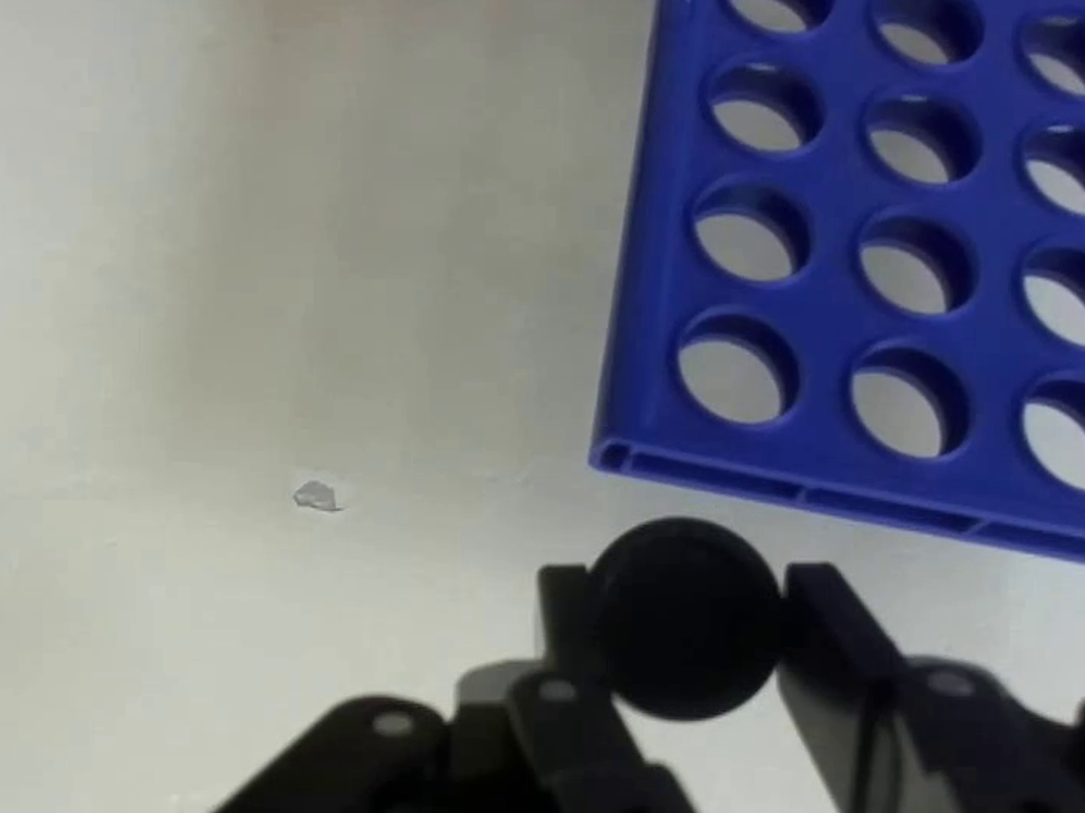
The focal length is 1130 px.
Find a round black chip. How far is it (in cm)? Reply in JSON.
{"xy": [685, 622], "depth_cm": 16.8}
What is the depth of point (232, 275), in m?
0.35
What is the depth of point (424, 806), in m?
0.12
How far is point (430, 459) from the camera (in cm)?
34.5
